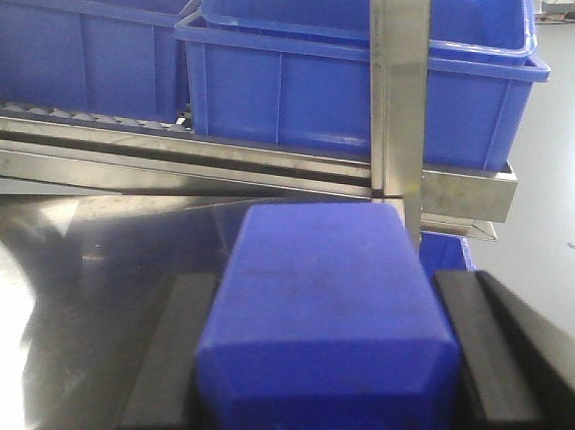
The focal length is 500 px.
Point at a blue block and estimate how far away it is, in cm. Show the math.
Position in the image: (327, 335)
Edges: (210, 316), (445, 316)
Span in pixels = 445 - 210 = 235 px
Physical span ≈ 3.9 cm
Distance = focal length * physical span / span in pixels = 500 * 3.9 / 235 = 8.3 cm
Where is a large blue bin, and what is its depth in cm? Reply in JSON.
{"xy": [89, 44], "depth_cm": 70.8}
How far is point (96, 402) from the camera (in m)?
0.074
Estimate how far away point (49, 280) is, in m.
0.519
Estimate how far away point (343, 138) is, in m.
0.697
